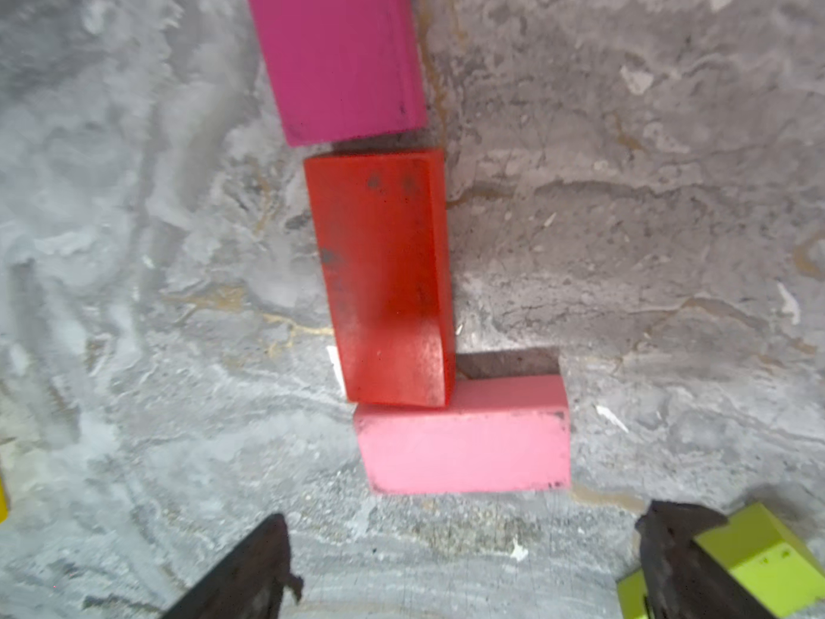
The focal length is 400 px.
Query: Width of the light pink block @ (463, 446) please. In millimetres, please. Digits only.
Result: 31
Query: Can you tell how far the counter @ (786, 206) is from the camera, in millimetres? Digits only.
Result: 95
Query: Need to know how long the light pink block @ (463, 446) is before moving on. In millimetres, please. Digits only.
Result: 59
Query: Estimate, in the real 3D scene, the distance from the light pink block @ (463, 446) to the red block @ (382, 274). In millimetres, please. Digits only.
Result: 50
